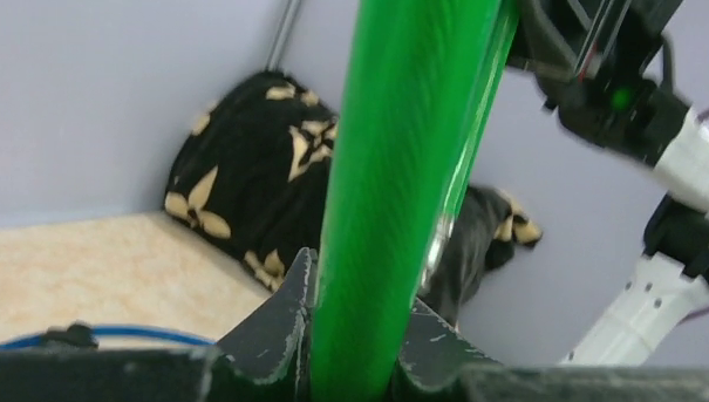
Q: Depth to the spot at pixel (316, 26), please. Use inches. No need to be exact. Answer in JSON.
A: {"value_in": 41}
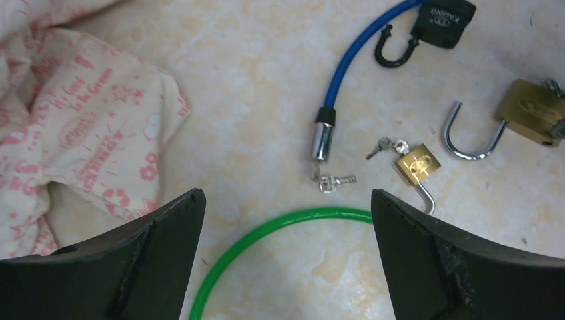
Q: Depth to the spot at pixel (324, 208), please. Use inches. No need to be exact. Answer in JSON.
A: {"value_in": 12}
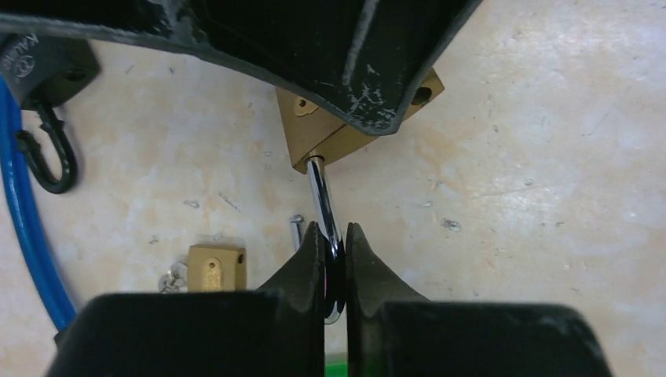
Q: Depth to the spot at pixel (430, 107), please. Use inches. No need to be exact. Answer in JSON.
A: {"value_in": 6}
